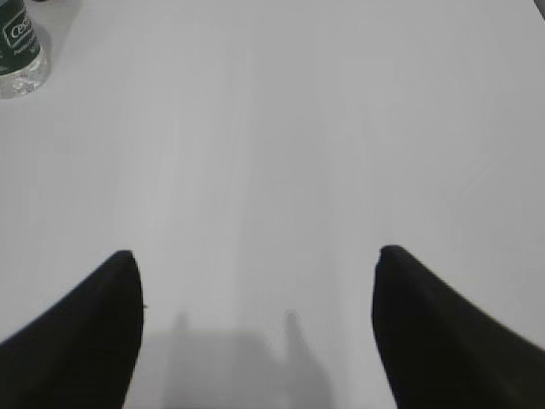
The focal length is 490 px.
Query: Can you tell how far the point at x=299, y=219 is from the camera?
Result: 318 mm
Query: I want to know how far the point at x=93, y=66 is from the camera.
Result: 389 mm
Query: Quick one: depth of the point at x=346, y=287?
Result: 293 mm
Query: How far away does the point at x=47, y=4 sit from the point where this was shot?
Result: 432 mm
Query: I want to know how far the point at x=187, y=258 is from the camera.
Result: 300 mm
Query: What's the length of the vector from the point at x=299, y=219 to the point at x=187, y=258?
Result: 75 mm
